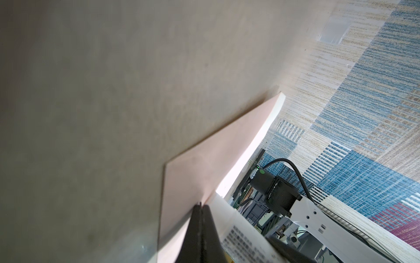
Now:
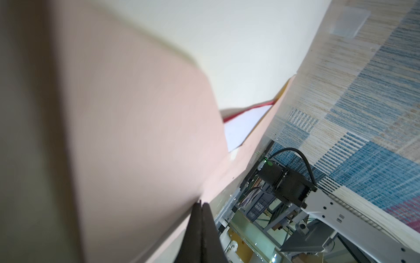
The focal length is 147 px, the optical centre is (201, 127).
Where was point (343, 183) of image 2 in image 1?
[330, 193]
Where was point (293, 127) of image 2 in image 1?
[282, 137]
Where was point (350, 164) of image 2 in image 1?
[335, 172]
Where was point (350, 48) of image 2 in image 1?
[329, 64]
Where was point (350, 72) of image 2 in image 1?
[331, 86]
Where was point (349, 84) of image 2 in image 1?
[331, 96]
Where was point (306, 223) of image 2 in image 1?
[296, 235]
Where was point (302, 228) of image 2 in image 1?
[293, 241]
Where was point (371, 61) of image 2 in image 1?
[348, 76]
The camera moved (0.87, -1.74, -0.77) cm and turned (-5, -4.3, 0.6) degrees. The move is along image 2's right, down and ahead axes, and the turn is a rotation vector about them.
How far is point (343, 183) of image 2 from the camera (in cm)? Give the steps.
In image 1: (330, 193)
Lens distortion: small
Without the rotation = (330, 193) rotated by (5, 4.3, -0.6) degrees = (346, 181)
Disparity in x = 346 - 343 = 3 px, too small to triangulate
Estimated depth ≈ 61.5 cm
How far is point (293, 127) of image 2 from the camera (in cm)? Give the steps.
In image 1: (282, 137)
Lens distortion: small
Without the rotation = (282, 137) rotated by (5, 4.3, -0.6) degrees = (297, 123)
Disparity in x = 297 - 293 = 4 px, too small to triangulate
Estimated depth ≈ 66.1 cm
